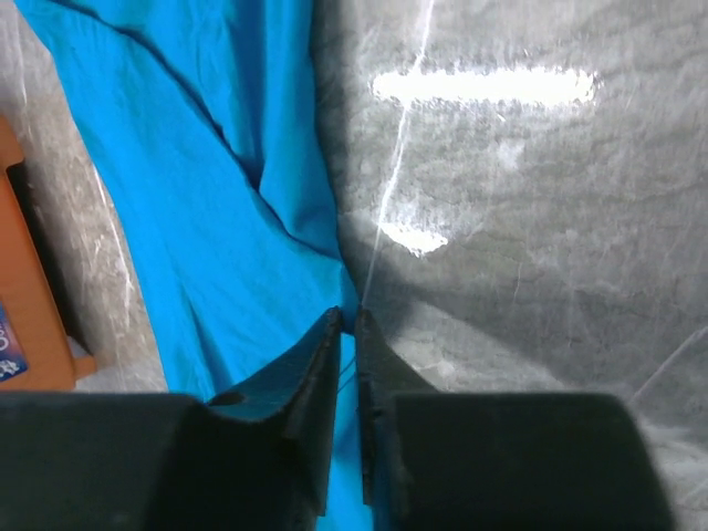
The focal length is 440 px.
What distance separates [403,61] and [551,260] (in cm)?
7.2

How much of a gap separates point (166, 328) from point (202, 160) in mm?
156

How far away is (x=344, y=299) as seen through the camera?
6.54 inches

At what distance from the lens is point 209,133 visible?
185 millimetres

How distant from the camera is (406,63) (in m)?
0.129

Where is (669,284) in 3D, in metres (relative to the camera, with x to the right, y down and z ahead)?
(0.074, 0.005, 0.103)

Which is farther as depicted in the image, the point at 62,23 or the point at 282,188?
the point at 62,23

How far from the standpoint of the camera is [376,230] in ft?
0.521

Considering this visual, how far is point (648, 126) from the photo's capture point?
3.76 inches

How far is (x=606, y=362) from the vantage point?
0.119 meters

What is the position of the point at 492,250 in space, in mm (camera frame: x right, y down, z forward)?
(39, -4, 131)

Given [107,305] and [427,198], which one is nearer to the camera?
[427,198]

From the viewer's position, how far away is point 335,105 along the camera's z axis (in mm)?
152

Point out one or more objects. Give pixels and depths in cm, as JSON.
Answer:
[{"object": "teal fabric", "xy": [199, 188], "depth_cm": 20.7}]

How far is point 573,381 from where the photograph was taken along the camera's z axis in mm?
128

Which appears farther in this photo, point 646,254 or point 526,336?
point 526,336

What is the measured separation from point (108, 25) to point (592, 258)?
24.3 cm

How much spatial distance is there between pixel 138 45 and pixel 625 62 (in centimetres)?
20.7
